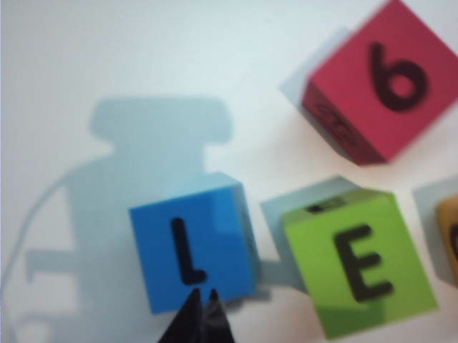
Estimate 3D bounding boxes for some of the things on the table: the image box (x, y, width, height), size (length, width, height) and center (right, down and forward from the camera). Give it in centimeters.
1. green letter cube: [283, 189, 154, 150], [5.3, 4.8, 5.1], [5.9, 4.0, 16.3] cm

